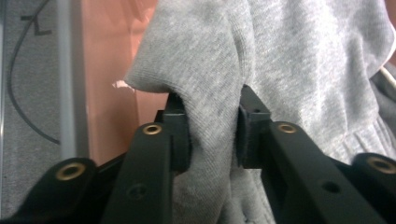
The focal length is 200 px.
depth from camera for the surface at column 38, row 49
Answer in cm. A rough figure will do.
82 centimetres
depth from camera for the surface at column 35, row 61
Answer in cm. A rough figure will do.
81 centimetres
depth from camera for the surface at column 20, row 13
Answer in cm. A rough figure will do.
84 centimetres
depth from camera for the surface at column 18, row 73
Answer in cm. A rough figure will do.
79 centimetres
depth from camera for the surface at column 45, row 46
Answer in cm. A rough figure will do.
83 centimetres
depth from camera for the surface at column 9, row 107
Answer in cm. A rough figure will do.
77 centimetres
